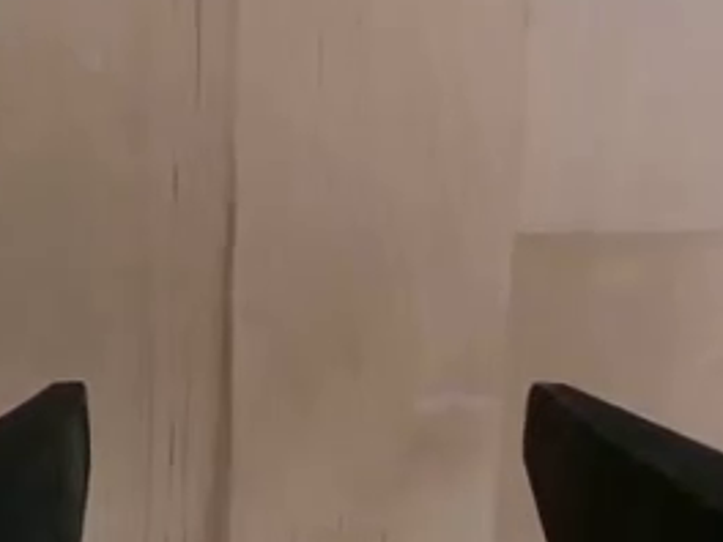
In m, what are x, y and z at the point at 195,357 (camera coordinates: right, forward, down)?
(-0.025, 0.131, 0.013)

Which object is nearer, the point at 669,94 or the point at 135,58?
the point at 135,58

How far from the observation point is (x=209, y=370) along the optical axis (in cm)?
13.2

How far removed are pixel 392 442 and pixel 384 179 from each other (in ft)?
0.138

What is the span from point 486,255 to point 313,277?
29 millimetres

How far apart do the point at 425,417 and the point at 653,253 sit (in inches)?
1.88

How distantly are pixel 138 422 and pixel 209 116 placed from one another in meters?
0.046

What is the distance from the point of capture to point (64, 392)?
0.314ft

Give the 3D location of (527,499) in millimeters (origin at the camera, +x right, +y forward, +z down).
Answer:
(27, 156, 39)

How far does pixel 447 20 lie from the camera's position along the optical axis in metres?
0.137

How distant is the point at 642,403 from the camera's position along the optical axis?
161 mm

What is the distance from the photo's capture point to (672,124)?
15.4 centimetres

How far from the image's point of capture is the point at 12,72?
0.377 ft

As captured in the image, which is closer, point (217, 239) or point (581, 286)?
point (217, 239)

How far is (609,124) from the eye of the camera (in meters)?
0.150

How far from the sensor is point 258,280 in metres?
0.132

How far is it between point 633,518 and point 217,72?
79mm

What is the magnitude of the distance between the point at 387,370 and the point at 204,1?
0.206ft

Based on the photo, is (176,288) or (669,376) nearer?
(176,288)

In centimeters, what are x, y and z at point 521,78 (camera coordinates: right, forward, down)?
(2.4, 14.3, -3.0)

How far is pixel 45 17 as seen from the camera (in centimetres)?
11.5
